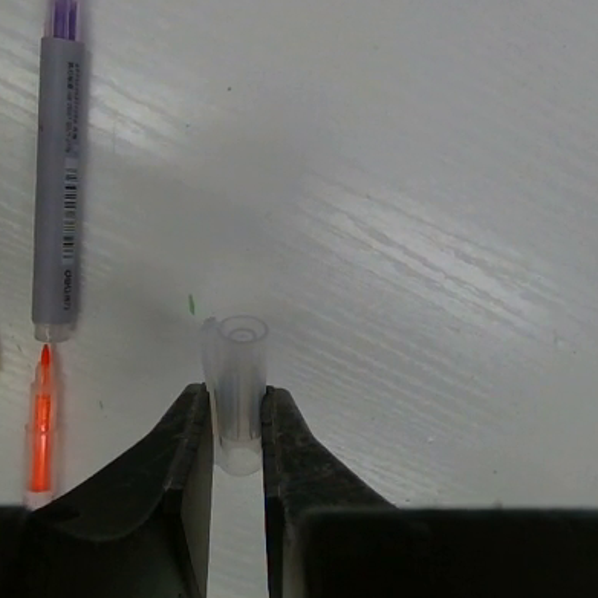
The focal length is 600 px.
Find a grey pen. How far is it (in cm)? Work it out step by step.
Pixel: (63, 52)
Endpoints: (37, 149), (83, 150)
Apparent size = sqrt((83 - 37)^2 + (150 - 149)^2) = 46 px
Physical size ≈ 1.2 cm
Distance from the camera = focal length * physical size / apparent size = 600 * 1.2 / 46 = 15.7 cm
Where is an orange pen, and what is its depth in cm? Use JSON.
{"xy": [42, 424], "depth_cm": 17.9}
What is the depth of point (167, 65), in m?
0.161
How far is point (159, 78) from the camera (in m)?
0.162
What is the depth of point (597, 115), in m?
0.178
